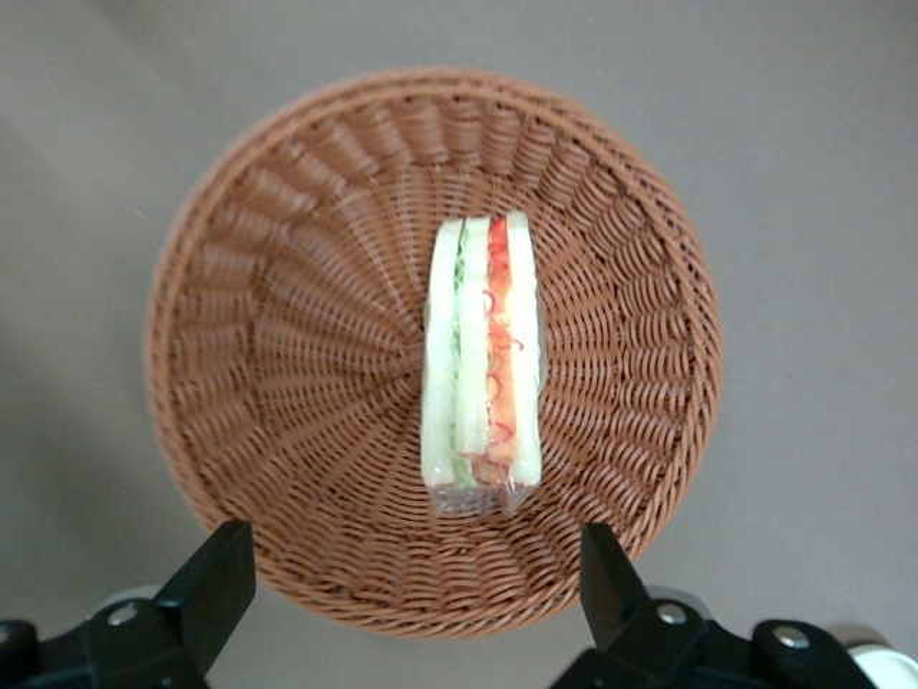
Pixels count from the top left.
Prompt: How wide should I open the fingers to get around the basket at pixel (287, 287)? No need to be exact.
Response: It measures about 29 cm.

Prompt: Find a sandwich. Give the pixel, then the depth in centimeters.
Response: (481, 365), 23 cm

